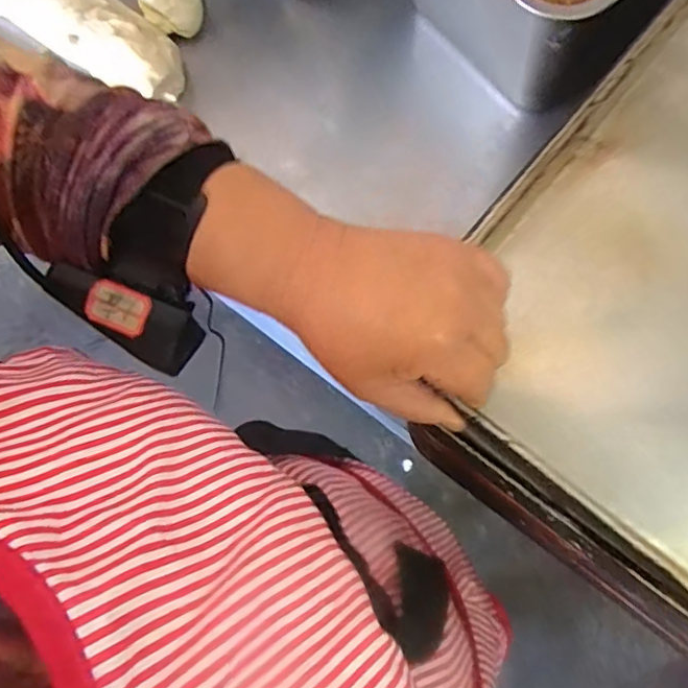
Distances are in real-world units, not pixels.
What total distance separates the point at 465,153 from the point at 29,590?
60.0 cm

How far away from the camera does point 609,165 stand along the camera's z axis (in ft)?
1.213

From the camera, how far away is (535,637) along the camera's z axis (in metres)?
1.202

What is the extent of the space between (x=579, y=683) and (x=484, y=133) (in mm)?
1096

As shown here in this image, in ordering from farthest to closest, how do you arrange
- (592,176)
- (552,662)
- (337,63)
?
(552,662)
(337,63)
(592,176)

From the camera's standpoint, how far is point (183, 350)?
297 mm

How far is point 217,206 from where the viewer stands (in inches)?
10.47

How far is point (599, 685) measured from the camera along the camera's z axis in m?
1.132

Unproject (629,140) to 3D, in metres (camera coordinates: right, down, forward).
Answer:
(0.189, -0.134, 0.376)

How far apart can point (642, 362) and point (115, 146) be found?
295 mm

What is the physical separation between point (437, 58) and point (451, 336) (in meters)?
0.522

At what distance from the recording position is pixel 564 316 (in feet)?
1.109

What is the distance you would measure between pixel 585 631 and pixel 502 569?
20.0 centimetres

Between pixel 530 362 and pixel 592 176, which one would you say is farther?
pixel 592 176

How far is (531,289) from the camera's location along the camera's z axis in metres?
0.344

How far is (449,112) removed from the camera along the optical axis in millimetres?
658

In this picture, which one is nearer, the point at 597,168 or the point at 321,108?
the point at 597,168

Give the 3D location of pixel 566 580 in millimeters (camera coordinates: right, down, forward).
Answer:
(475, 502, 1206)

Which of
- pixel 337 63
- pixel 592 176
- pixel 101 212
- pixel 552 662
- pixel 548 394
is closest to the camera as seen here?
pixel 101 212

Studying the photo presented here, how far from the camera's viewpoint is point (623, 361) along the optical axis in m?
0.332

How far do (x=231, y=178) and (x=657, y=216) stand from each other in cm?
26.0

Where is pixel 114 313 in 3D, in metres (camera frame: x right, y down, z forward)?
(-0.103, -0.013, 0.283)

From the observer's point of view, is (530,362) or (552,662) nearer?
(530,362)
